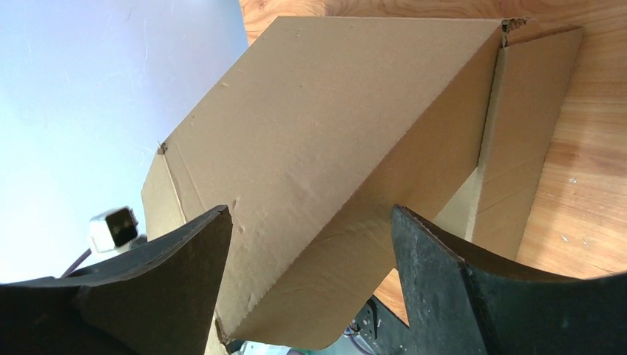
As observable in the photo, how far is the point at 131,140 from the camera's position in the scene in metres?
0.616

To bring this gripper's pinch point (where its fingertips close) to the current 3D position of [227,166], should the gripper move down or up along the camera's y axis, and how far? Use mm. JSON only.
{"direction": "up", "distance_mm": 24}

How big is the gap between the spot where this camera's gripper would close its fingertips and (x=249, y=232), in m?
0.026

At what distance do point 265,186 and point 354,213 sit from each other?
54 mm

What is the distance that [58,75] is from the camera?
21.13 inches

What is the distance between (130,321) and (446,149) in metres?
0.138

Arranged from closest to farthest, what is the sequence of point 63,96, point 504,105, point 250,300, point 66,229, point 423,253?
point 423,253 → point 250,300 → point 504,105 → point 63,96 → point 66,229

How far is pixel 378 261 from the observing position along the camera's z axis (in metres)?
0.155

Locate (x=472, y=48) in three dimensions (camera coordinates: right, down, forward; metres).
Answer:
(0.070, -0.055, 0.136)

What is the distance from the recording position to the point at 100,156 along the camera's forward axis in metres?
0.598

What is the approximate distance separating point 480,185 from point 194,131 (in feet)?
0.720

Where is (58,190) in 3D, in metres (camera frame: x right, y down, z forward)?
(-0.468, 0.027, 0.582)

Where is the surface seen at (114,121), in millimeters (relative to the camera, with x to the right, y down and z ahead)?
(-370, -102, 593)

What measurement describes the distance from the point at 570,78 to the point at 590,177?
0.186ft

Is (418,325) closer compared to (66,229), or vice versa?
(418,325)

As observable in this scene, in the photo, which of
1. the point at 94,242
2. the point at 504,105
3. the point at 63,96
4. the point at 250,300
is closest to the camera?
the point at 250,300

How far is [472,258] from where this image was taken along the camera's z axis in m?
0.083

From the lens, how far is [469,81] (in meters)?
0.139

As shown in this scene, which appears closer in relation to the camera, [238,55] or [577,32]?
[577,32]

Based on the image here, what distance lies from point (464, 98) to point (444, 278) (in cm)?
8.9

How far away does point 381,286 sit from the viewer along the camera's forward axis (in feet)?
1.419

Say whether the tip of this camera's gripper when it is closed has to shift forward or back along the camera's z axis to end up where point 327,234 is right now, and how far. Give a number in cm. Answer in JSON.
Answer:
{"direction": "back", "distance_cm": 1.9}

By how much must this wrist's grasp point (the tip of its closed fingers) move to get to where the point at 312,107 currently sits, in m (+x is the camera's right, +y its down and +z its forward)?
(0.007, -0.057, 0.033)

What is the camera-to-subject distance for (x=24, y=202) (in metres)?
0.563

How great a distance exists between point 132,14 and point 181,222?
534 mm

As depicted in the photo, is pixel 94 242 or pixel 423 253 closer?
pixel 423 253

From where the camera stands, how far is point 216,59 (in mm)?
645
